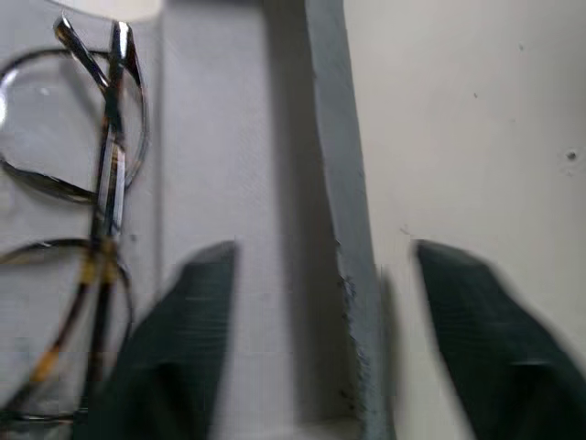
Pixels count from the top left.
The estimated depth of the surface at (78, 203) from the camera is 11.2 cm.
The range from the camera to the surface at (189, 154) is 12.2 cm.
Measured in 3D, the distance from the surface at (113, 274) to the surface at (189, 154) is 4.6 cm.
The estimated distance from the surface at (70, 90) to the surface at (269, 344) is 10.9 cm.
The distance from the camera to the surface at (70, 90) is 12.3 cm.
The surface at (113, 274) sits 10.4 cm from the camera.
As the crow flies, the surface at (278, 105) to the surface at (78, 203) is 7.2 cm.
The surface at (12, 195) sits 11.1 cm from the camera.
